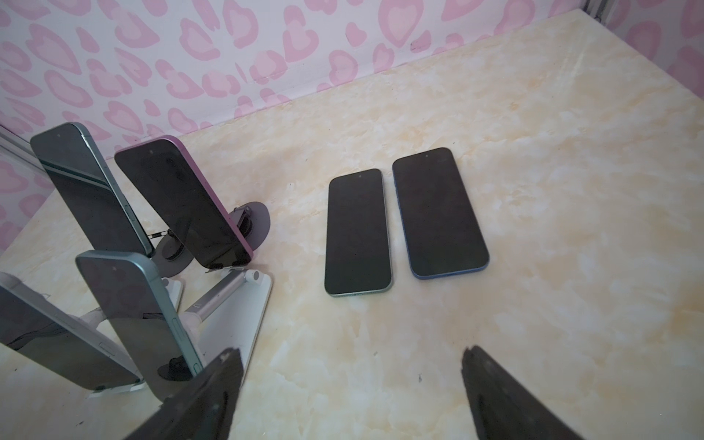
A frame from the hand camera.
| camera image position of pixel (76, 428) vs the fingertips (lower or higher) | lower |
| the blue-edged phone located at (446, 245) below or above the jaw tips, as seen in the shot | above |
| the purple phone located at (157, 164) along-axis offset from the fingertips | 16.3cm |
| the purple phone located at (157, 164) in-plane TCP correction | left 17.2cm, up 3.0cm |
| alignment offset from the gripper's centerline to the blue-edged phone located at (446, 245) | right 9.6cm, down 4.0cm |
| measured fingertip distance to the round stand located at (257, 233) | 26.5cm |
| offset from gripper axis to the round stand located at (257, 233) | left 11.9cm, down 7.3cm |
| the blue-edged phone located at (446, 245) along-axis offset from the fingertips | 14.1cm |
